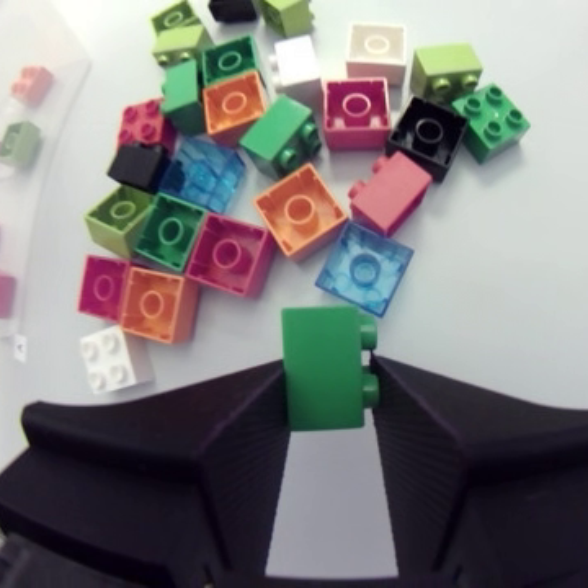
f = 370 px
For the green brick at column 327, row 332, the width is 2 cm.
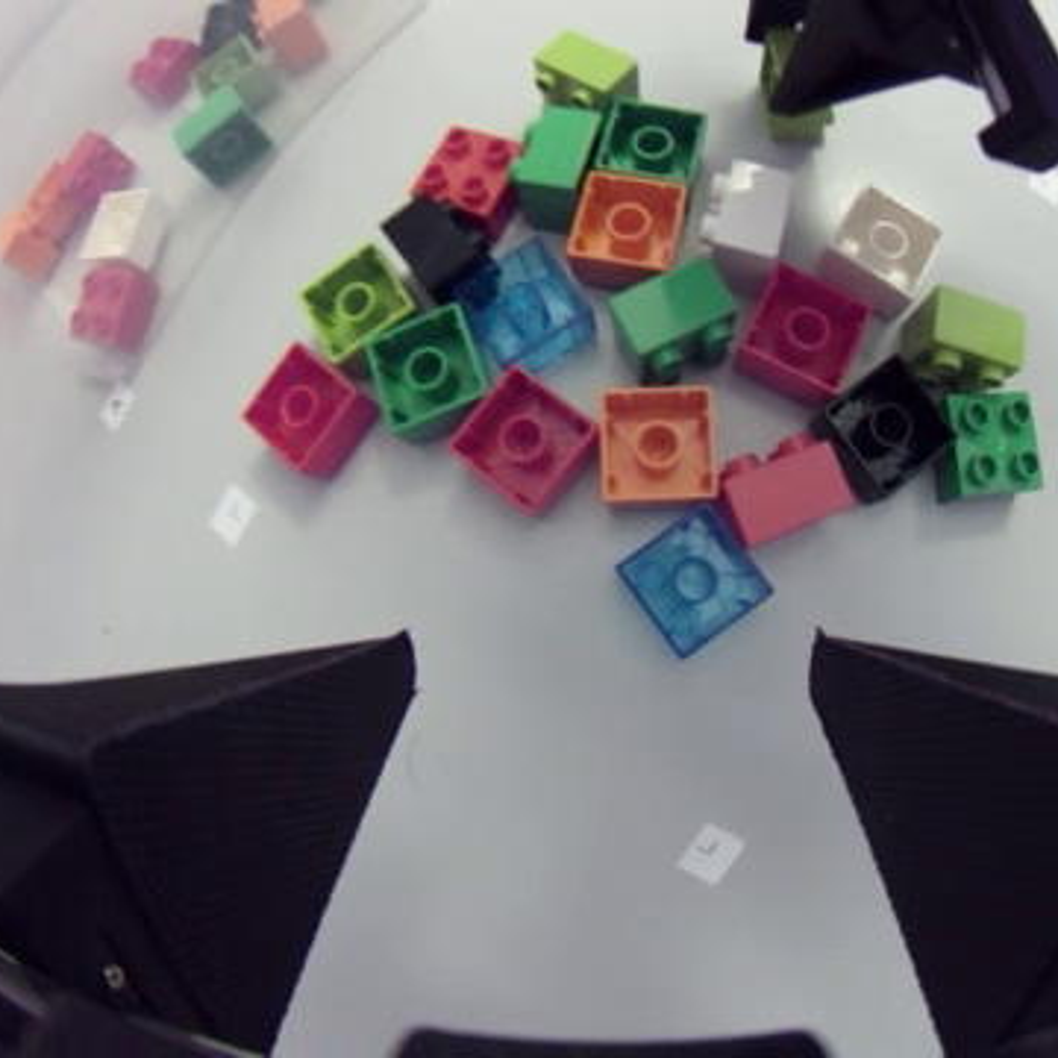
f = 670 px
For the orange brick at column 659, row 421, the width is 3 cm.
